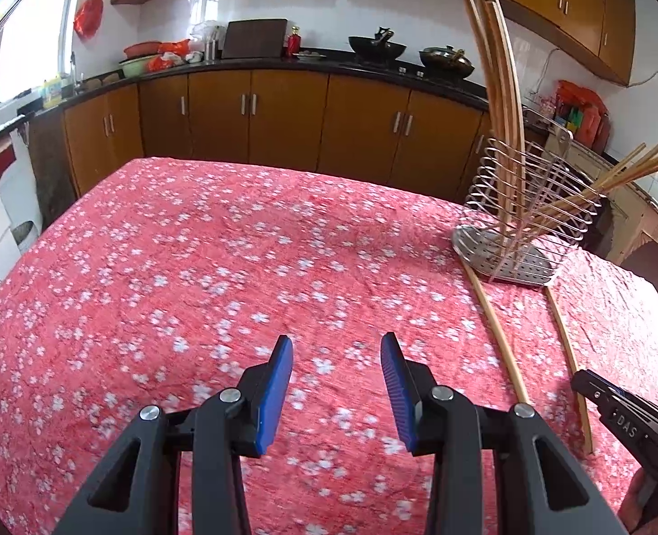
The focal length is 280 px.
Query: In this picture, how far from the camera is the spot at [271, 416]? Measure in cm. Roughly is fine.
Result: ~8cm
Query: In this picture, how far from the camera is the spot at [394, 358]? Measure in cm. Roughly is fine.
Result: ~10cm
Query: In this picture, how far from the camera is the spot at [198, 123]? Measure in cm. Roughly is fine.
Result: ~126cm
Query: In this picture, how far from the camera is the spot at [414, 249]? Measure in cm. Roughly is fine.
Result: ~27cm
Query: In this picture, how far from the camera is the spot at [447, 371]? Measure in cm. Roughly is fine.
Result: ~17cm
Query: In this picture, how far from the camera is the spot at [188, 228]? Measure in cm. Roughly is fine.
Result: ~25cm
